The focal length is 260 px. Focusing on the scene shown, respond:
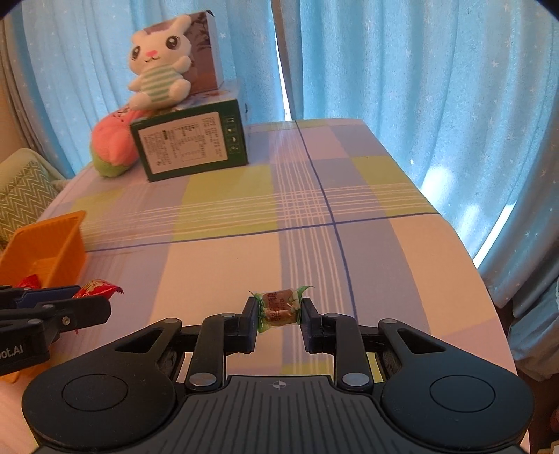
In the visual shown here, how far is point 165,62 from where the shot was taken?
1.138 ft

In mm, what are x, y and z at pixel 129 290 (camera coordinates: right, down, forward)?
(-190, 62, 290)

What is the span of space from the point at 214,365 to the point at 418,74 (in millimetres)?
744

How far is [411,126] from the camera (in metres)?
0.618

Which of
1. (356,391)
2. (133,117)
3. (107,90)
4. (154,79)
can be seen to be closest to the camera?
(356,391)

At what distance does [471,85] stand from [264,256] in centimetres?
73.1

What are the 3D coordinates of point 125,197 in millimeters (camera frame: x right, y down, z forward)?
(-296, -86, 441)

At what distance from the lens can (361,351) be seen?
70 mm

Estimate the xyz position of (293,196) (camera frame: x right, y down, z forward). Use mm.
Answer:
(22, -68, 388)

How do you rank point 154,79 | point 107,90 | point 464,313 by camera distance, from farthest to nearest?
point 107,90 > point 154,79 > point 464,313

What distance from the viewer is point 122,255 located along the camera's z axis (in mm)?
334

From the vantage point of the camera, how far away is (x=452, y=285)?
9.98 inches

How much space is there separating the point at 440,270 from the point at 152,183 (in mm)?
504

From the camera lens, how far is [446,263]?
276 millimetres

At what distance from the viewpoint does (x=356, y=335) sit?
80 millimetres

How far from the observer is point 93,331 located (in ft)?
0.815

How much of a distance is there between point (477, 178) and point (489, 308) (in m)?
0.626

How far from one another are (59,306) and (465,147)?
912mm

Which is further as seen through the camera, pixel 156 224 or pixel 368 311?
pixel 156 224

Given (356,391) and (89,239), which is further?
(89,239)

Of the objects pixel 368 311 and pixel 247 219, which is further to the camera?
pixel 247 219

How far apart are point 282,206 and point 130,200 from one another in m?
0.289

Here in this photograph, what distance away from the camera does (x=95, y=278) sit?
307 millimetres
